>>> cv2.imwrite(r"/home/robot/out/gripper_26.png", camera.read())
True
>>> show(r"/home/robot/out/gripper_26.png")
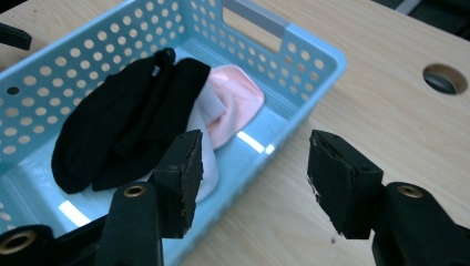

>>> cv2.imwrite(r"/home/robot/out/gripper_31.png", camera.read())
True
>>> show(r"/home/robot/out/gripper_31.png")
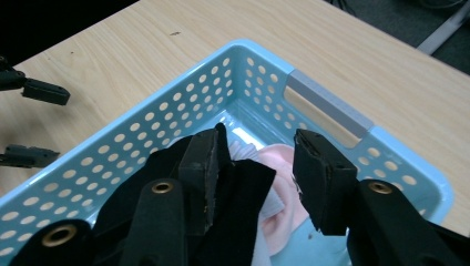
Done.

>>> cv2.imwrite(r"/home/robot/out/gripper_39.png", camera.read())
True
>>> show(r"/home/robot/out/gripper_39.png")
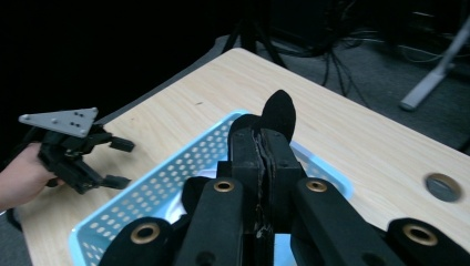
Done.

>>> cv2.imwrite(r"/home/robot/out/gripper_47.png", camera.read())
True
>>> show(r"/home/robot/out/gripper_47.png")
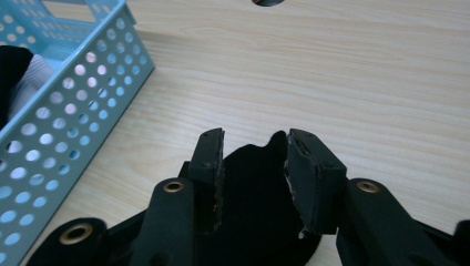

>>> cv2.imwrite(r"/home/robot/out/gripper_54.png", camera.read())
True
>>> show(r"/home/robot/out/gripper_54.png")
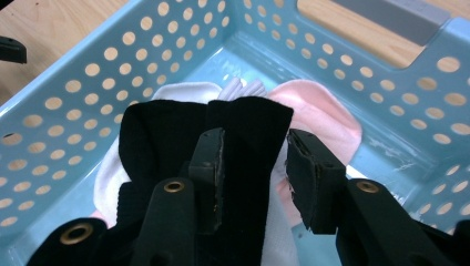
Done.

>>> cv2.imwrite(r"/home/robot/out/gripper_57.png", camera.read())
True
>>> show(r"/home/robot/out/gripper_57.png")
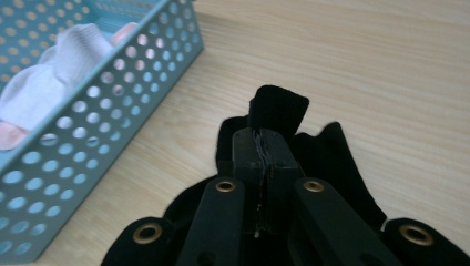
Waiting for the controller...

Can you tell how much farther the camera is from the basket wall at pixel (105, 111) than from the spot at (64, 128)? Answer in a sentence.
The range offset of the basket wall at pixel (105, 111) beyond the spot at (64, 128) is 3 cm.
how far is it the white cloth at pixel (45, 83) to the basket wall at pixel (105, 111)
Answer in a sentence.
The segment joining the white cloth at pixel (45, 83) and the basket wall at pixel (105, 111) has a length of 14 cm.
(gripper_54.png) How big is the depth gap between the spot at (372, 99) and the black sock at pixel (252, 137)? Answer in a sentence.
The depth of the spot at (372, 99) exceeds that of the black sock at pixel (252, 137) by 5 cm.
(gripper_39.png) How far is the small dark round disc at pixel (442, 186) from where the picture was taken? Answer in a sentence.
Seen from the camera, the small dark round disc at pixel (442, 186) lies at a depth of 38 cm.
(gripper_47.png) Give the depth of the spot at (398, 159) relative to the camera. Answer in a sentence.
From the lens, the spot at (398, 159) is about 19 cm away.
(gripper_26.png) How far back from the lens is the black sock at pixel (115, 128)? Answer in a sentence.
The range from the camera to the black sock at pixel (115, 128) is 20 cm.
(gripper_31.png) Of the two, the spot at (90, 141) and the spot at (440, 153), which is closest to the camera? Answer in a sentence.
From the camera's viewpoint, the closer of the spot at (90, 141) and the spot at (440, 153) is the spot at (90, 141).
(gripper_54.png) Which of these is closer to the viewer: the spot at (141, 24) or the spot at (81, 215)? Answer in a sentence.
Of the spot at (141, 24) and the spot at (81, 215), the camera is closer to the spot at (141, 24).
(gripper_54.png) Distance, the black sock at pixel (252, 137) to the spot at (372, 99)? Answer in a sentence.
The distance separating the black sock at pixel (252, 137) and the spot at (372, 99) is roughly 11 cm.
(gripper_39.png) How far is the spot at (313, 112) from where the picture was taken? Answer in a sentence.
The spot at (313, 112) is at a depth of 49 cm.
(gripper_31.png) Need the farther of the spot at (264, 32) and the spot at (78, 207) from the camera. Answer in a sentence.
Measured from the camera, the farther of the spot at (264, 32) and the spot at (78, 207) is the spot at (264, 32).
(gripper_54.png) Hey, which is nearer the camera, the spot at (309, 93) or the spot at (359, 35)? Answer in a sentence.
Of the spot at (309, 93) and the spot at (359, 35), nearest the camera position is the spot at (309, 93).
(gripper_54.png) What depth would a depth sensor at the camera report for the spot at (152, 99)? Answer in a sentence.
Seen from the camera, the spot at (152, 99) lies at a depth of 20 cm.
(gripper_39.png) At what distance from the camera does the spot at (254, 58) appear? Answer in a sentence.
The z-distance from the camera to the spot at (254, 58) is 63 cm.
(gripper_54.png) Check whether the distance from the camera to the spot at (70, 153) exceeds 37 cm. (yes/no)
No.
